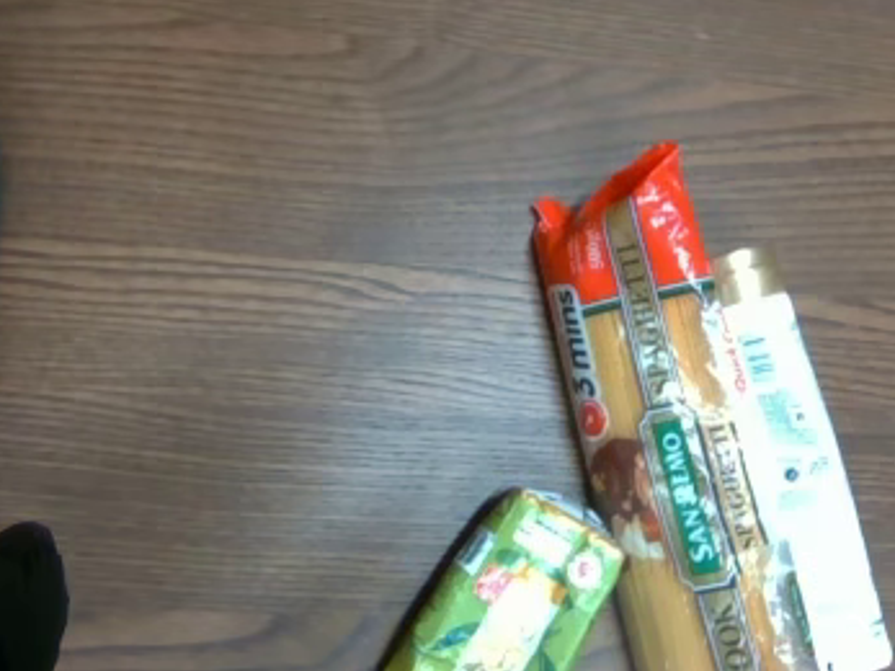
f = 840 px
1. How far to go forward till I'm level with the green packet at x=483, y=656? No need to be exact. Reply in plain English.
The approach-axis offset between the TCP and the green packet at x=483, y=656 is 18 cm.
